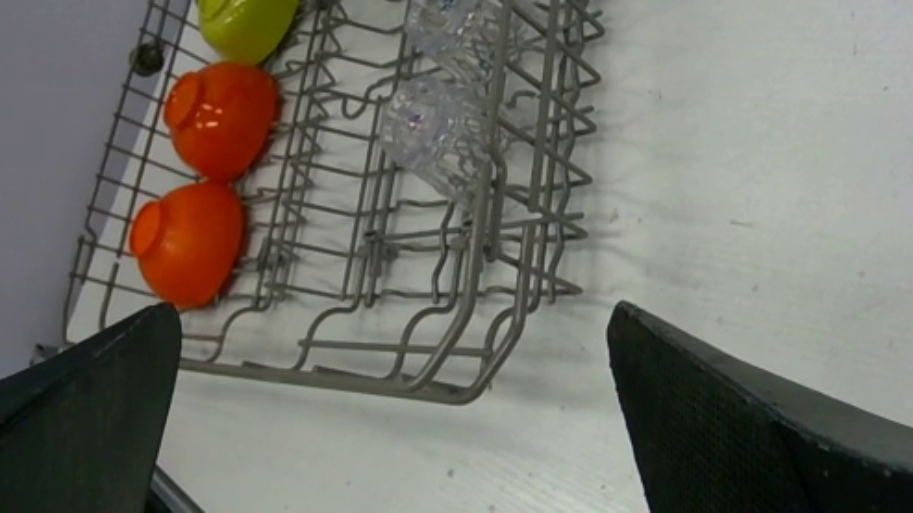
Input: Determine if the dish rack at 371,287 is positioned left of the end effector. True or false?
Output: true
